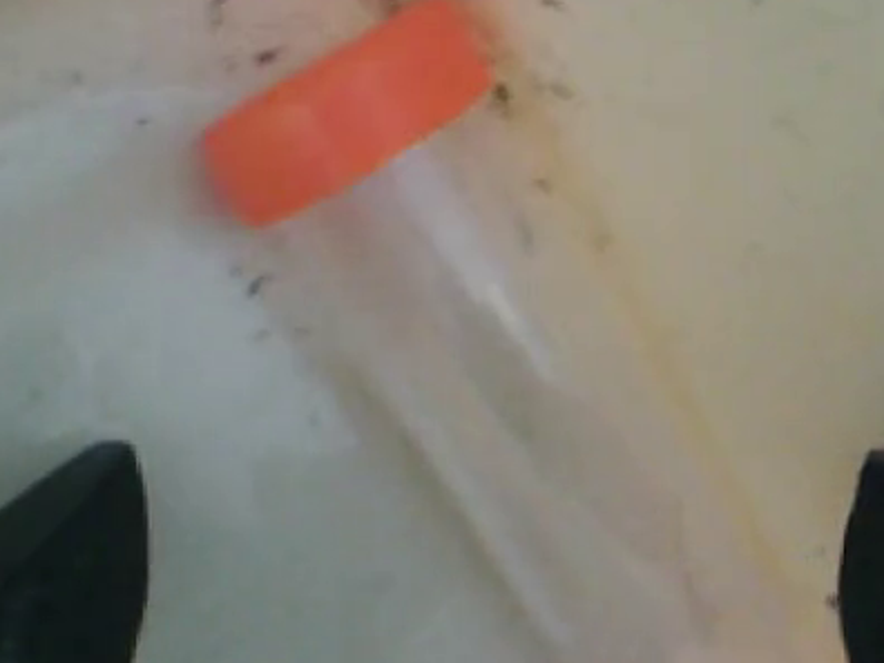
Q: Follow the gripper's pointing line: does it get within 30 mm of the orange cap? Return JSON.
A: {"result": false}
Q: How far to go forward till I'm level with the orange cap (mm)? No need to be exact. Return JSON.
A: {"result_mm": 11}
